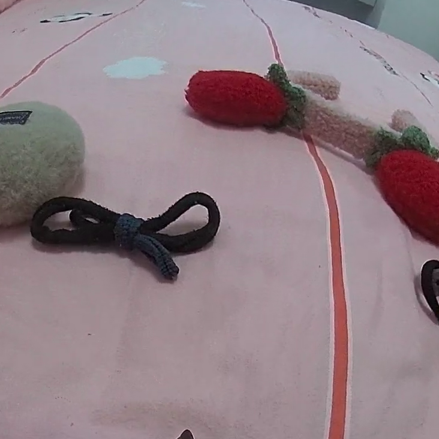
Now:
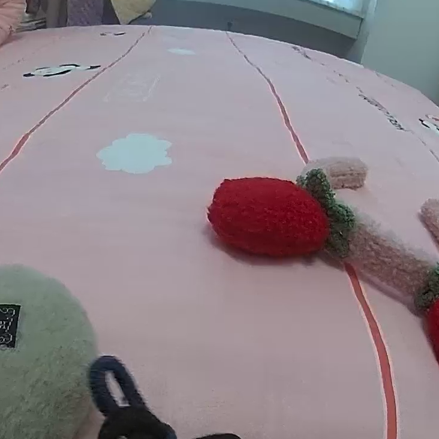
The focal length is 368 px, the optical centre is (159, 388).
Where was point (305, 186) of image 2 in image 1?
[267, 77]
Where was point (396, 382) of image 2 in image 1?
[341, 201]
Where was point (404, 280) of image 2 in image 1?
[353, 143]
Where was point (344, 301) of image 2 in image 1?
[297, 152]
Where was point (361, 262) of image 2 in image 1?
[315, 130]
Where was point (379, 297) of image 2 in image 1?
[333, 158]
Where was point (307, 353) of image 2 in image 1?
[257, 172]
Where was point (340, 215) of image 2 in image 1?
[294, 94]
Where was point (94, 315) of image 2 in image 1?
[87, 147]
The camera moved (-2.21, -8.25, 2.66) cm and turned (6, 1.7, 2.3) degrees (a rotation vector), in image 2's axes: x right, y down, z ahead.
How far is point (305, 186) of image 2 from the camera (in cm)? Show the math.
Same point in image 1: (267, 77)
Lens distortion: too large to triangulate
Estimated depth ≈ 17.3 cm
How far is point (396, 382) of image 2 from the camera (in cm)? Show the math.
Same point in image 1: (341, 201)
Lens distortion: too large to triangulate
Estimated depth ≈ 14.5 cm
